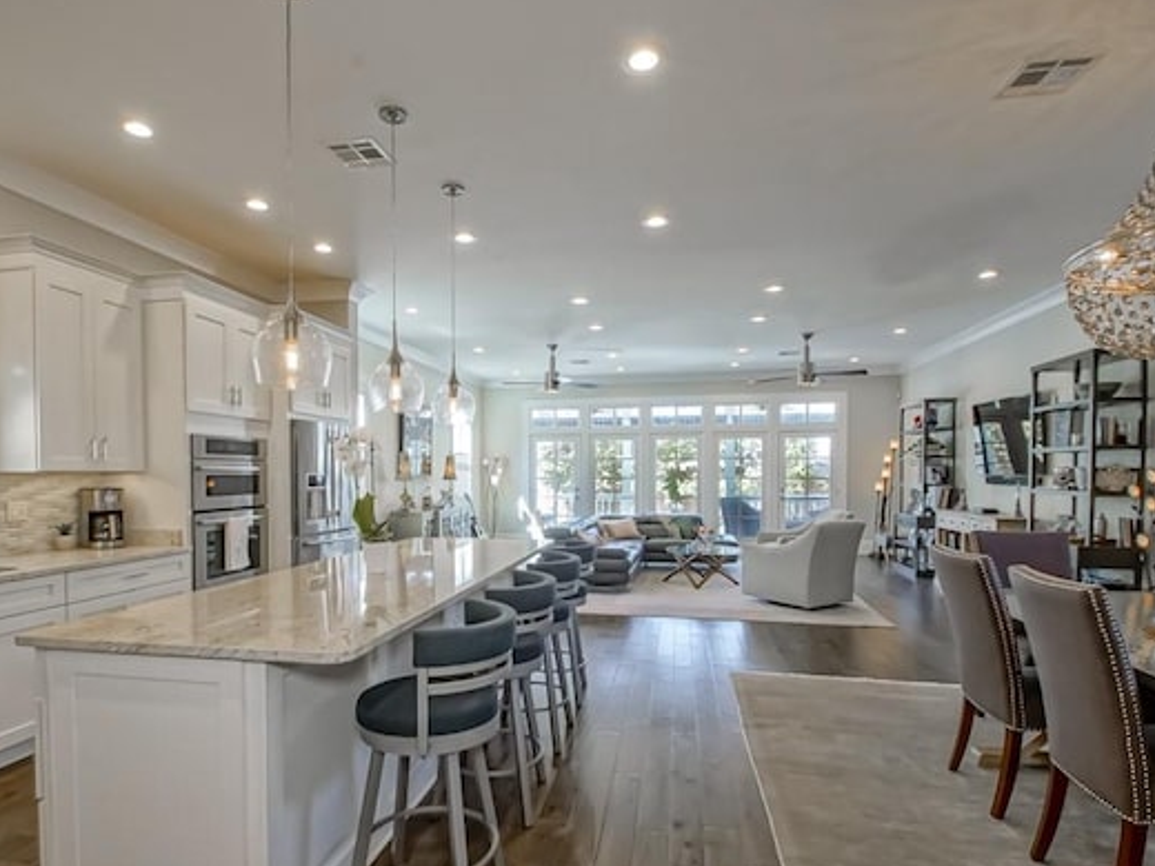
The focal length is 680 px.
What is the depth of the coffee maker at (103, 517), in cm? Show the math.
Endpoints: (101, 486), (101, 547)
Real size ~ 35.6 cm
Size in pixels = 547 - 486 = 61 px
Distance = focal length * real size / size in pixels = 680 * 35.6 / 61 = 396.9 cm
